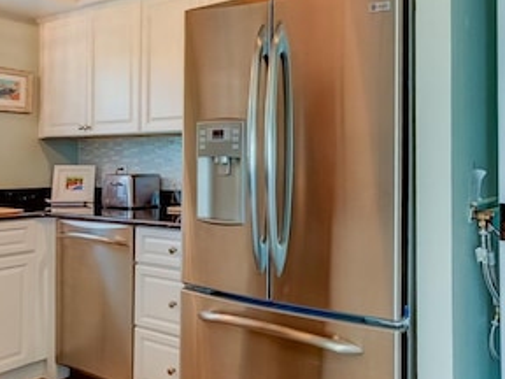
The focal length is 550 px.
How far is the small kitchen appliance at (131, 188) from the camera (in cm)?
323.0
